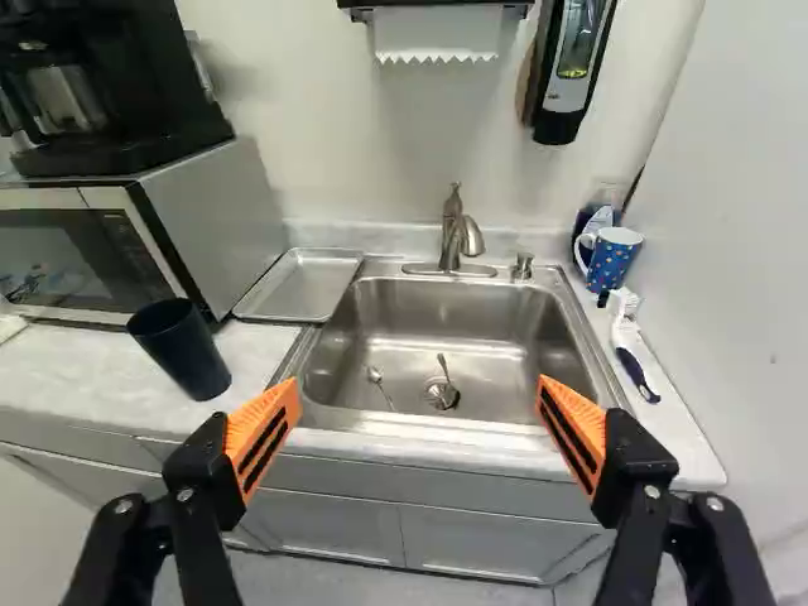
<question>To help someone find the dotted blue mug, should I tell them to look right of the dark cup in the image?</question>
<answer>Yes</answer>
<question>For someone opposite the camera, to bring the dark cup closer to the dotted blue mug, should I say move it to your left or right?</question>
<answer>Left</answer>
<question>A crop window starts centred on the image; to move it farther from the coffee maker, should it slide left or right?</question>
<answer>Right</answer>
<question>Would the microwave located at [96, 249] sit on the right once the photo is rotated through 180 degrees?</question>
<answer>Yes</answer>
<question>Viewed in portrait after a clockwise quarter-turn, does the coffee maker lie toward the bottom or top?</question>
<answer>Top</answer>
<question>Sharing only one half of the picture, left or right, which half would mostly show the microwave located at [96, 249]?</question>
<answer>Left</answer>
